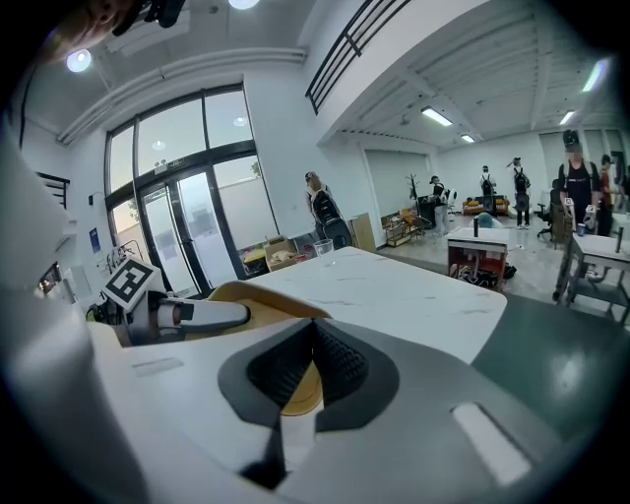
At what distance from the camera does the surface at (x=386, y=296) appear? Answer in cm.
Approximately 32.3 cm.
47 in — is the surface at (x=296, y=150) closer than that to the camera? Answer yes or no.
no
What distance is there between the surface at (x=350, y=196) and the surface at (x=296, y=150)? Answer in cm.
Just about 149.9 cm.
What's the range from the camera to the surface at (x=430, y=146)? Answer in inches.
Looks like 152.2 in.
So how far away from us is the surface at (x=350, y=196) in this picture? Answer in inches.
The surface at (x=350, y=196) sits about 123.9 in away.
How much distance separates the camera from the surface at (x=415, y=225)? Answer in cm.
303.4 cm from the camera.
